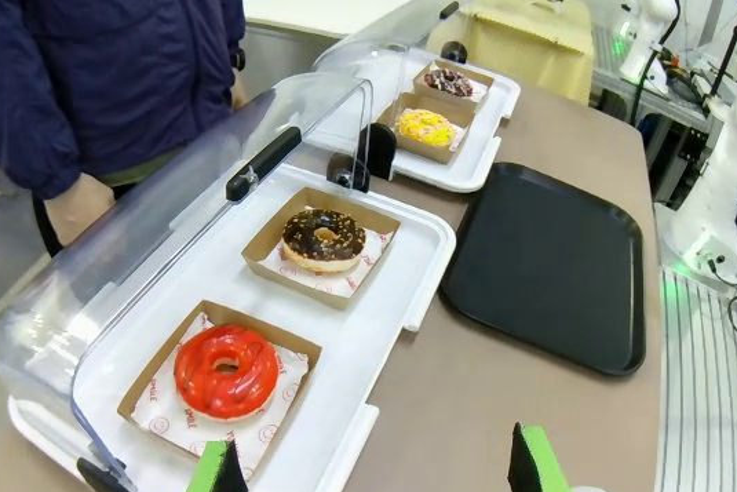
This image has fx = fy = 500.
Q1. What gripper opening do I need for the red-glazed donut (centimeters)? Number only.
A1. 8.7

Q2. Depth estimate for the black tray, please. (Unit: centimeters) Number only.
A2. 59.7

